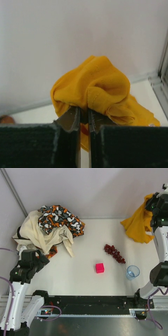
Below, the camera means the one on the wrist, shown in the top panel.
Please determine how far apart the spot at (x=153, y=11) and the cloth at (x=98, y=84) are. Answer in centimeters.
Around 37.3 centimeters, point to point.
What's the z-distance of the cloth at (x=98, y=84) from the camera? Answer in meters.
I'd estimate 0.120 meters.
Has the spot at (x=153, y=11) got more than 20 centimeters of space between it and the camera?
yes
